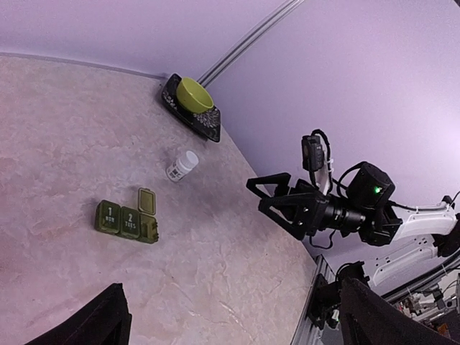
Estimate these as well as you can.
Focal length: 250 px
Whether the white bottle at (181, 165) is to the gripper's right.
no
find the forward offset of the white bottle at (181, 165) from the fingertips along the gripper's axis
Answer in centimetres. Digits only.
34.1
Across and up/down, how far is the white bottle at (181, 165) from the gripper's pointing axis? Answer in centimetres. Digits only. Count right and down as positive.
(-8.7, 9.6)
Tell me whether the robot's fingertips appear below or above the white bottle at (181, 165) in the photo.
below
